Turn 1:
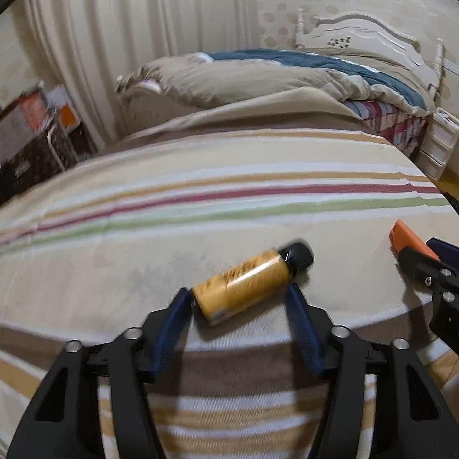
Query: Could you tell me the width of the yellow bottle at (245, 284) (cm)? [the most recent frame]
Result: 2.3 centimetres
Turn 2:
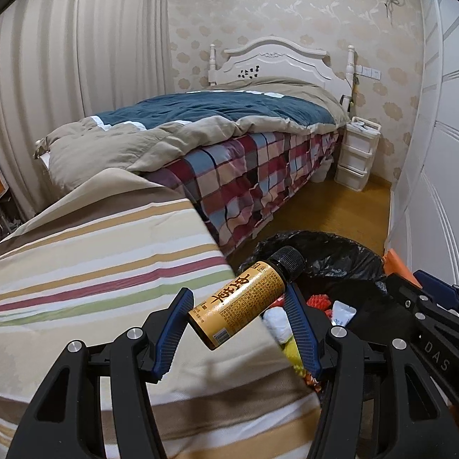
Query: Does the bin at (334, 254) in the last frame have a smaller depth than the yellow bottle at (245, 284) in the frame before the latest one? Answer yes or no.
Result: No
